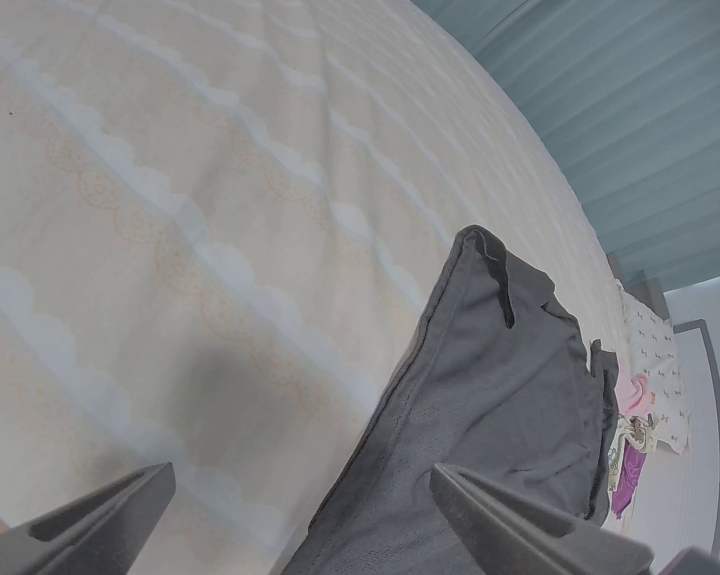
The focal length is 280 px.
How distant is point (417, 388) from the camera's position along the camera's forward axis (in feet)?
0.50

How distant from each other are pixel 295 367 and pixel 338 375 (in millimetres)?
23

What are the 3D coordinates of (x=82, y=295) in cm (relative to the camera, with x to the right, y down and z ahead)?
(-10.2, -0.1, 7.4)

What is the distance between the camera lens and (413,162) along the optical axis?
0.792 feet

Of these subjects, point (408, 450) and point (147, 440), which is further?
point (408, 450)

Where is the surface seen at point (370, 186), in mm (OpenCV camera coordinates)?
(8, -69, 192)

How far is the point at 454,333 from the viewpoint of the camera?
19.1 centimetres

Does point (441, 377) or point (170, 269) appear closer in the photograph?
point (170, 269)

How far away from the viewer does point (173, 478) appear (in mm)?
72

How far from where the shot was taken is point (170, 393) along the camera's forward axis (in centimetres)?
8.4

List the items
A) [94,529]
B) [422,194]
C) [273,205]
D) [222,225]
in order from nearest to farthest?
[94,529]
[222,225]
[273,205]
[422,194]

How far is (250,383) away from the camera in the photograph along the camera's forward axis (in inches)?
4.11

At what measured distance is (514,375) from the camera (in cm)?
22.7

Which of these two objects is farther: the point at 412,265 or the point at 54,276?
the point at 412,265

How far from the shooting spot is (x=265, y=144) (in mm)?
152

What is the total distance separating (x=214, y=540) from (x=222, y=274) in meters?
0.11

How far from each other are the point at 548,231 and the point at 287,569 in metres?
0.57

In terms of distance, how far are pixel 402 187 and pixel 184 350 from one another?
18.7 centimetres

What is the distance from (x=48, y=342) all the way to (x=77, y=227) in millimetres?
49

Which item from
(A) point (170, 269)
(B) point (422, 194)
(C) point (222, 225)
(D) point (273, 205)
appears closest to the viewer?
(A) point (170, 269)

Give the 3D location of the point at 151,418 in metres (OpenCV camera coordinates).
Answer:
(-0.075, 0.046, 0.076)

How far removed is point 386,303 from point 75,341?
152mm

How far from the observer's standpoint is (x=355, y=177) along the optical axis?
18.6 cm
